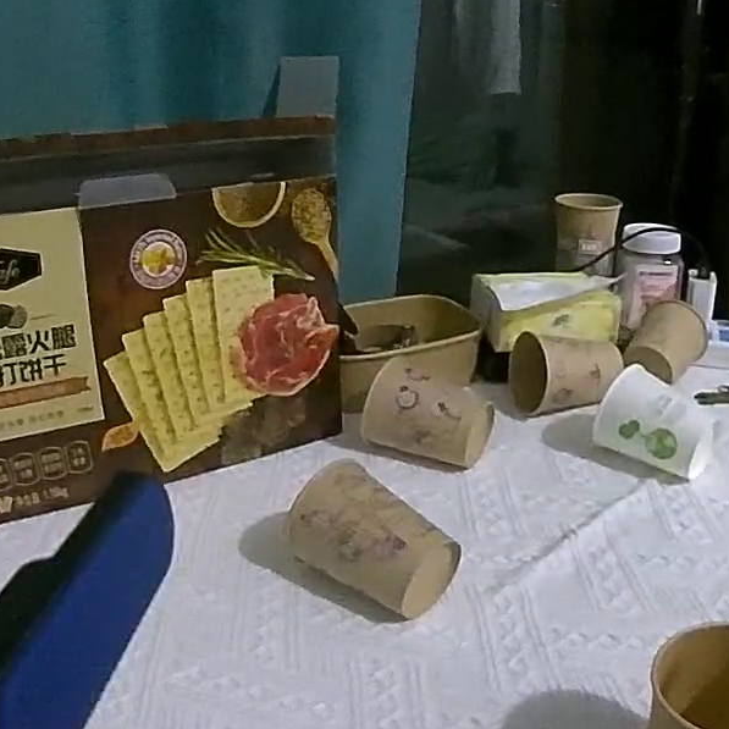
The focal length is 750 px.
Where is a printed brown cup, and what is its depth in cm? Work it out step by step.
Location: (552, 370)
Endpoints: (560, 411), (570, 337)
Span in pixels = sqrt((570 - 560)^2 + (411 - 337)^2) = 75 px
Physical span ≈ 6.4 cm
Depth = focal length * physical span / span in pixels = 750 * 6.4 / 75 = 64.0 cm
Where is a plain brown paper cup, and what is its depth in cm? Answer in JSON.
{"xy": [728, 690], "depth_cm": 29.6}
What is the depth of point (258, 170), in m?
0.515
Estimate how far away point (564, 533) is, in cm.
48.9
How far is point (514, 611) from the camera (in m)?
0.414
